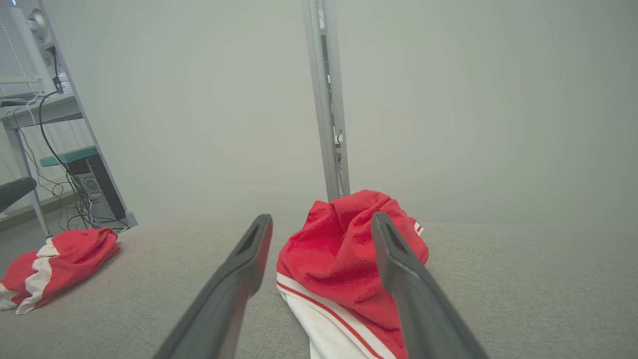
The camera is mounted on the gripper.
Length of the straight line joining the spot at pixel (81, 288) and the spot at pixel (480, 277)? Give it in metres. 0.569 metres
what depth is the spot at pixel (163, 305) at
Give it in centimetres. 30.8 centimetres
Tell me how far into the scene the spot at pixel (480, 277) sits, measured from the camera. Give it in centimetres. 29.2 centimetres
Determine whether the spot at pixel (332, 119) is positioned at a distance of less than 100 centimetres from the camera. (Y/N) Y
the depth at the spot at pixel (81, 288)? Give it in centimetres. 36.7 centimetres
